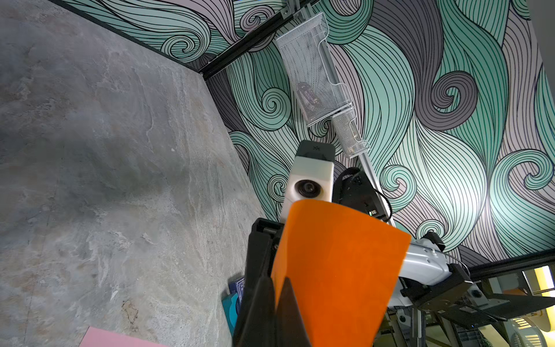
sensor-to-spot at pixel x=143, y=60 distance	45.5 cm
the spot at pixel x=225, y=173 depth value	60.2 cm
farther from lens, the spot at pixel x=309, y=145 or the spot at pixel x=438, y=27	the spot at pixel x=438, y=27
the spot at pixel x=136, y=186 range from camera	32.7 cm
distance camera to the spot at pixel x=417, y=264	33.7 cm
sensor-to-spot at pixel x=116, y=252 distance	26.6 cm
